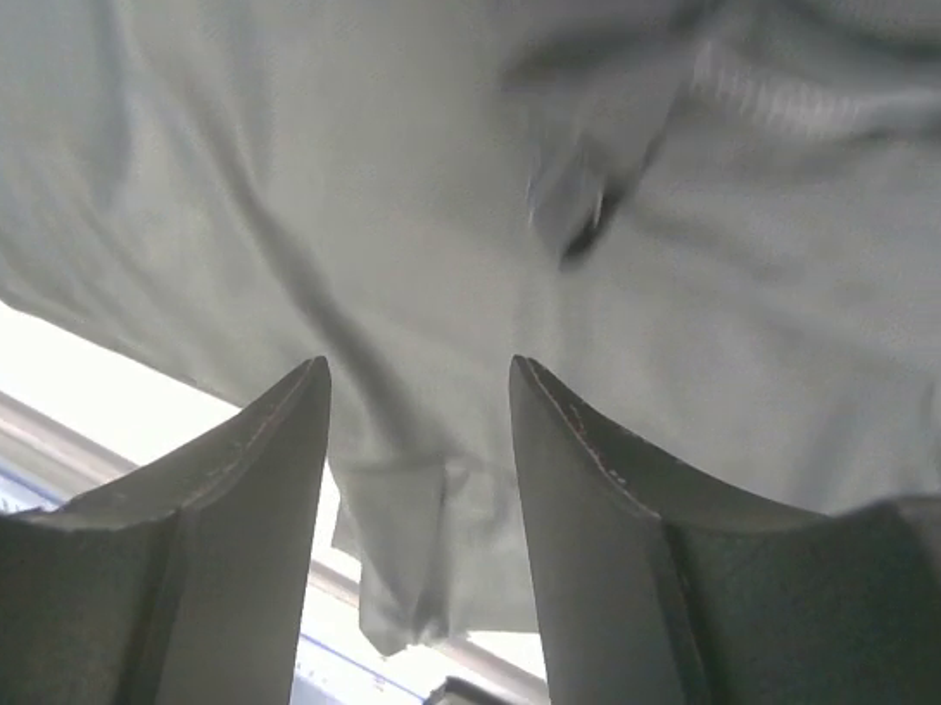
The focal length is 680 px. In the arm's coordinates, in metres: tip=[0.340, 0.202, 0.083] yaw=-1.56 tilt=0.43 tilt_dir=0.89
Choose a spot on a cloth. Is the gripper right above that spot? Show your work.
Cloth: at (384, 135)
Where the gripper would land: (492, 235)
Error right in the picture ≈ -0.034 m
Error up in the picture ≈ 0.027 m
Picture right, in the arm's axes = (cos(yaw), sin(yaw)) = (cos(-1.56), sin(-1.56)) = (0.011, -1.000)
Picture up, in the arm's axes = (-sin(yaw), cos(yaw)) = (1.000, 0.011)
Move = error right × picture right + error up × picture up = -0.034 × (0.011, -1.000) + 0.027 × (1.000, 0.011) = (0.027, 0.034) m
New position = tip + move = (0.340, 0.202) + (0.027, 0.034) = (0.367, 0.236) m
Distance to move = √(0.027² + 0.034²) = 0.043 m
Lined up (within 0.02 m)? 0.043 ≥ 0.02, so no
